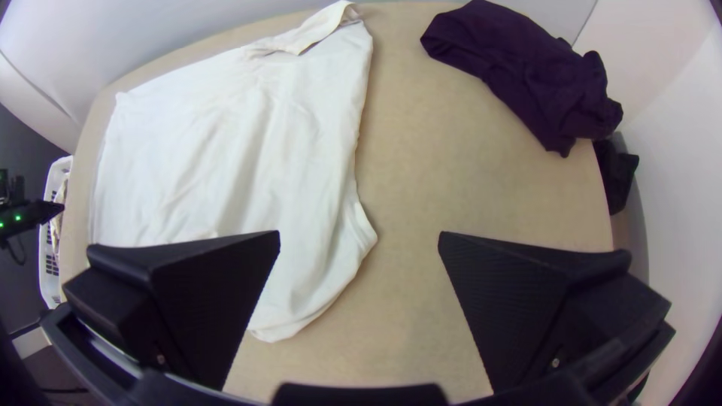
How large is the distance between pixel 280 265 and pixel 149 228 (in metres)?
0.24

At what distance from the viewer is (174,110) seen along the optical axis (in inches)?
14.20

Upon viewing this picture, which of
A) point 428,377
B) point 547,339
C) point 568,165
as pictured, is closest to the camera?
point 547,339

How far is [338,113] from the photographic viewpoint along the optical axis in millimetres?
303

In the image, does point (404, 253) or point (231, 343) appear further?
point (404, 253)

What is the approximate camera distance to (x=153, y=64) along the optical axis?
1.421 ft

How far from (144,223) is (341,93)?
0.36 m

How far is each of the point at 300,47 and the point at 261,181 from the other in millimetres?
214

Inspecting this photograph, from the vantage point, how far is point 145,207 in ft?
0.98

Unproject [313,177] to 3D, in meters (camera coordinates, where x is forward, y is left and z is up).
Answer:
(0.278, 0.053, -0.005)

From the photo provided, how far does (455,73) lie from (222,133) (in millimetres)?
335

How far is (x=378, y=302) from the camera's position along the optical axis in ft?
0.78

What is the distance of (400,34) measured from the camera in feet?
1.18

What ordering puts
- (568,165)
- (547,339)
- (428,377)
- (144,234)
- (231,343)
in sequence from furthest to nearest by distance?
(144,234) → (568,165) → (428,377) → (231,343) → (547,339)

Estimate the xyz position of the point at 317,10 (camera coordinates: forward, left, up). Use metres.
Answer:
(0.404, 0.082, 0.298)

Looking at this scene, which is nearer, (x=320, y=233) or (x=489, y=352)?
(x=489, y=352)

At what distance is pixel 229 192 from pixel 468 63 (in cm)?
35.6

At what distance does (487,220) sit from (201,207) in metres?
0.35

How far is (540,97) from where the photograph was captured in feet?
0.77

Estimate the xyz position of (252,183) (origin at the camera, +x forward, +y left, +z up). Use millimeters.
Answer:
(291, 131, -14)

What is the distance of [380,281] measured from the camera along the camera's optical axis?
245mm

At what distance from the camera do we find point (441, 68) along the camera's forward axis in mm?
329

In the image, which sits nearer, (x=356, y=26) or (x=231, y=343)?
(x=231, y=343)
